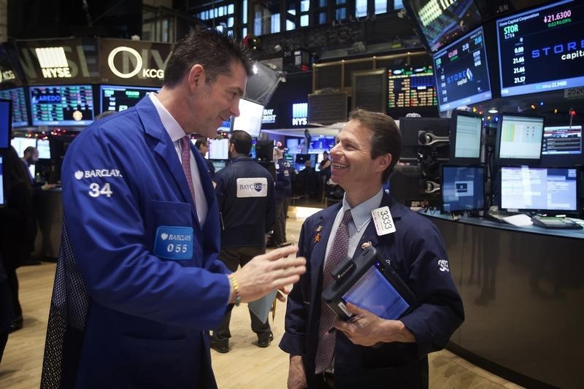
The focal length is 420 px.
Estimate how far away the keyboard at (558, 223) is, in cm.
308.2
